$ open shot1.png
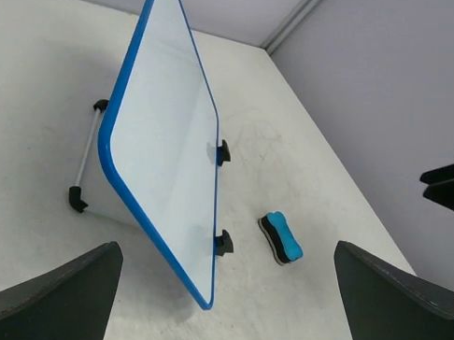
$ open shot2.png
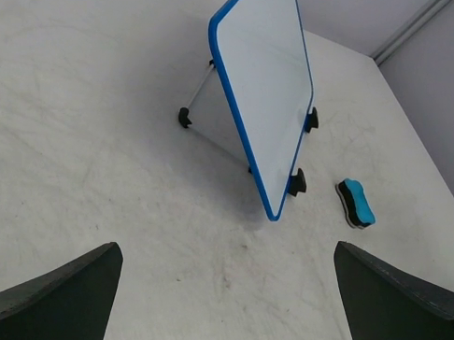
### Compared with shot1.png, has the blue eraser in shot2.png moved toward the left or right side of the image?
Right.

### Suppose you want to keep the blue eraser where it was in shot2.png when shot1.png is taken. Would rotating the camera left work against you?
No.

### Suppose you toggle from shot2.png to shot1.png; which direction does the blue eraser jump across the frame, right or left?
Left.

